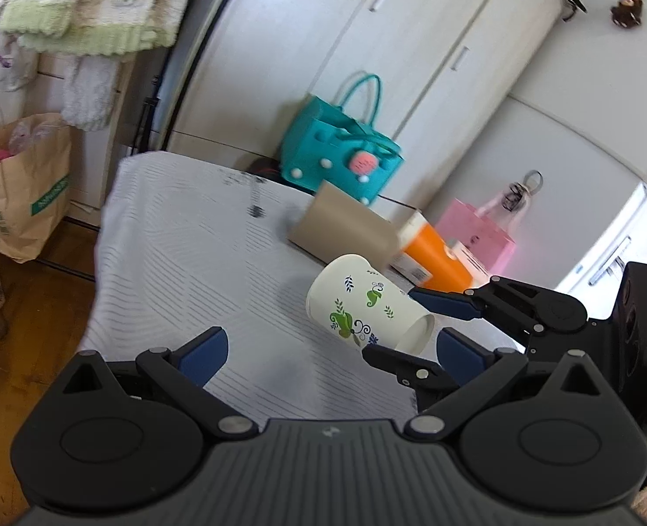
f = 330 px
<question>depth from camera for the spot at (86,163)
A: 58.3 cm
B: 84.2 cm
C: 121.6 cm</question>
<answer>B</answer>
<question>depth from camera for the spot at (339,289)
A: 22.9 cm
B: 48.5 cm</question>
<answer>A</answer>
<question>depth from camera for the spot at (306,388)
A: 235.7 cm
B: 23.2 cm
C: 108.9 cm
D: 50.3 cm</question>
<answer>B</answer>
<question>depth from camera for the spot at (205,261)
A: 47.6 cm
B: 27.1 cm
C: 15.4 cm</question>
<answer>B</answer>
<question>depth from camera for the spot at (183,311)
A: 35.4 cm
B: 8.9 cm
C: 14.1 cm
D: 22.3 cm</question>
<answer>D</answer>
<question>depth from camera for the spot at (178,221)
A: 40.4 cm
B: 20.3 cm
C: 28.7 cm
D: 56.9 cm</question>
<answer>C</answer>
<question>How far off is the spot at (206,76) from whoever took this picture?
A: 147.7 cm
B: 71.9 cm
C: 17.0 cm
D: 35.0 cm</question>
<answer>B</answer>
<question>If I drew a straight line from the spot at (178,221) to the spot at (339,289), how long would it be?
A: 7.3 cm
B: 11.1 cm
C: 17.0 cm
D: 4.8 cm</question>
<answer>C</answer>
